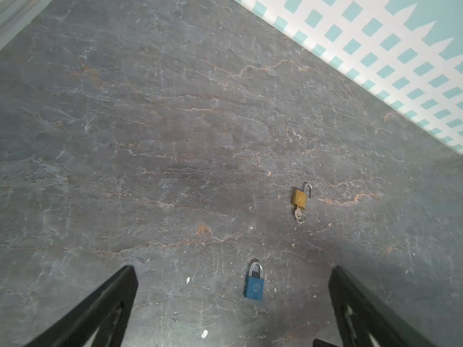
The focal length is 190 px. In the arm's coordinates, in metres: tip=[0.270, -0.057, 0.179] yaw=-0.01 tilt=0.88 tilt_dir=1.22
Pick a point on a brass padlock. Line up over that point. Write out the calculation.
Brass padlock: at (299, 198)
Where the gripper would land: (178, 256)
Offset right in the image: about 0.189 m
Offset up in the image: about 0.079 m
Image right, in the arm's axes = (cos(yaw), sin(yaw)) = (cos(-0.01), sin(-0.01)) = (1.000, -0.010)
Image up, in the arm's axes = (-sin(yaw), cos(yaw)) = (0.010, 1.000)
Move = offset right * image right + offset up * image up = 0.189 * (1.000, -0.010) + 0.079 * (0.010, 1.000) = (0.190, 0.077) m
New position = tip + move = (0.270, -0.057) + (0.190, 0.077) = (0.460, 0.020) m
Distance to move = sqrt(0.190^2 + 0.077^2) = 0.205 m
Lined up before moving (within 0.02 m)? 0.205 >= 0.02, so no
